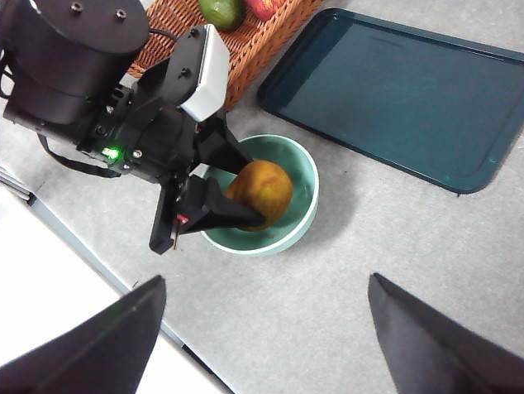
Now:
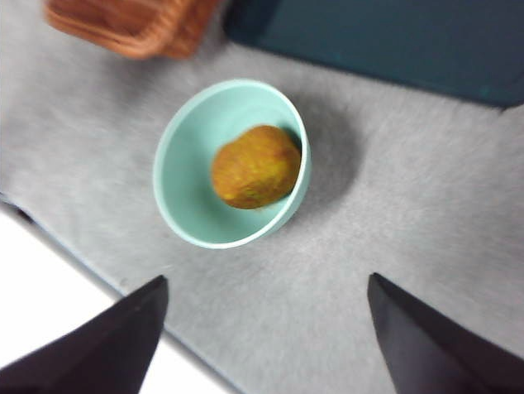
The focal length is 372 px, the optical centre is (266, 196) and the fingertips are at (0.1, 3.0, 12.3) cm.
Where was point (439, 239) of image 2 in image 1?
[402, 281]
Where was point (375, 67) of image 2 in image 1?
[370, 148]
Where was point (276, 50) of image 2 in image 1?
[295, 120]
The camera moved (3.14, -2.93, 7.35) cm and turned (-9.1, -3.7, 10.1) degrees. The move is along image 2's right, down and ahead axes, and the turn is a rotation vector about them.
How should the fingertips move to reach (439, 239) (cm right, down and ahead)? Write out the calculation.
Match in image 1: (402, 281)
Lens distortion: small
Without the rotation = (402, 281) rotated by (9.1, 3.7, -10.1) degrees = (435, 195)
Parallax in y = 195 - 239 = -44 px
Pixels from centre = 195 - 196 = -1 px
Depth = (focal length * move down - pixels from centre * move ahead) / parallax = (372 * (-2.93) - (-1) * 7.35) / (-44) = (-1089.96 - (-7.35)) / (-44) = -1082.61 / (-44) = 24.6 cm
Right of the camera = (x - centre x) * depth / focal length = (439 - 266) * 24.6 / 372 = 11.4 cm
Down from the camera = (y - centre y) * depth / focal length = (239 - 196) * 24.6 / 372 = 2.8 cm
Offset = (right, down, depth) - fingertips = (11.4, 2.8, 24.6) - (0.1, 3.0, 12.3) = (11.3, -0.2, 12.3) cm
If I closed now, would that point be between the fingertips? no
